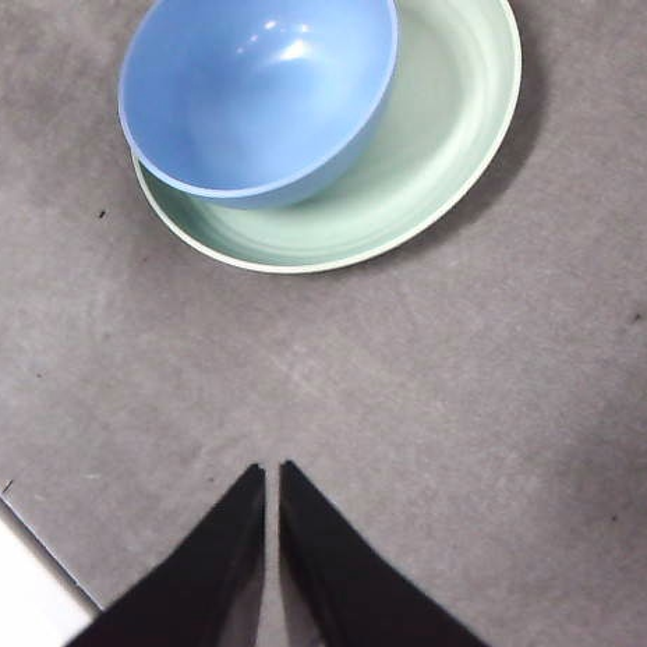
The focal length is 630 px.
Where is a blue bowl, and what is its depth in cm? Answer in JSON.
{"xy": [253, 98], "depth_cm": 35.0}
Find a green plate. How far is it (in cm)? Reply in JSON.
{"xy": [455, 94], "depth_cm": 32.1}
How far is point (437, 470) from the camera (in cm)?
27.7
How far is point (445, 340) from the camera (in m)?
0.292
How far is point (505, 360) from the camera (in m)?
0.282
